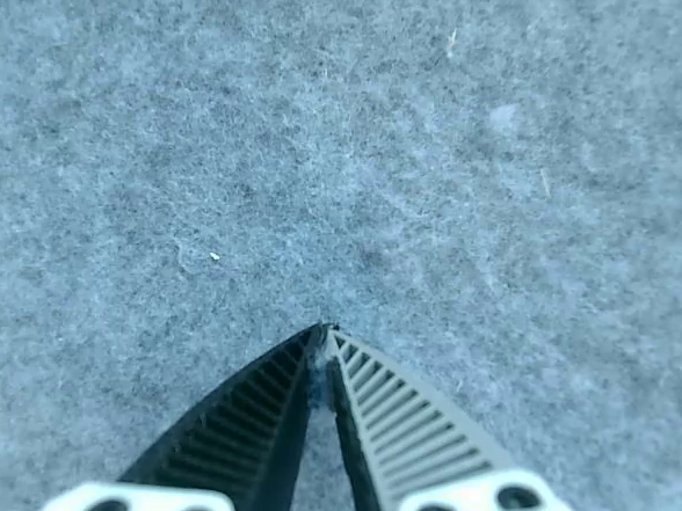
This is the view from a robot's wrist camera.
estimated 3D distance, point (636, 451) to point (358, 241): 8.0 centimeters
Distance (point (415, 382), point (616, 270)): 5.8 centimeters
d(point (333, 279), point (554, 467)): 6.8 centimeters
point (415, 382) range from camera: 10.3 centimeters
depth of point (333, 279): 13.1 centimeters
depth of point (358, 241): 13.1 centimeters
